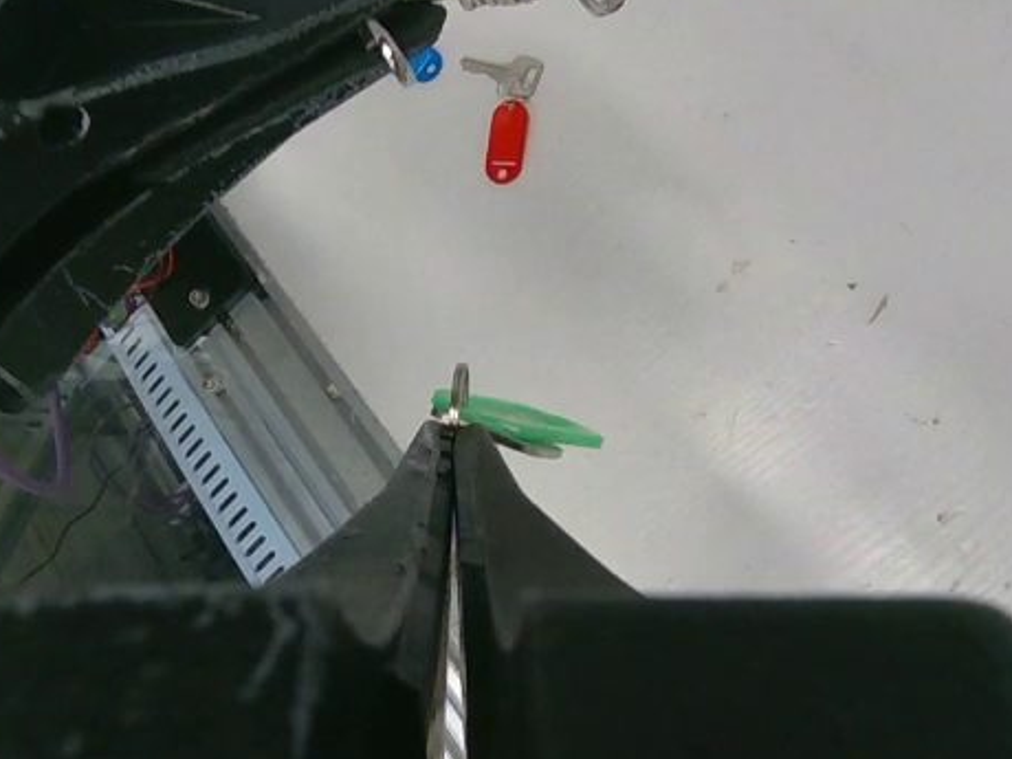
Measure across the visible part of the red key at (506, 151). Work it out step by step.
Real size ≈ 4.9 cm
Opposite edges: (502, 184), (513, 99)
Apparent size = sqrt((513 - 502)^2 + (184 - 99)^2) = 86 px
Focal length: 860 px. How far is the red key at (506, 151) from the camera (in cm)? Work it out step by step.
Depth = focal length * real size / apparent size = 860 * 4.9 / 86 = 49.0 cm
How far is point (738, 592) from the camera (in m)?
0.41
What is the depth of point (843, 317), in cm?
40.9
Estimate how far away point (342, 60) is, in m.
0.18
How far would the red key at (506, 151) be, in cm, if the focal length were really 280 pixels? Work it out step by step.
Depth = focal length * real size / apparent size = 280 * 4.9 / 86 = 16.0 cm
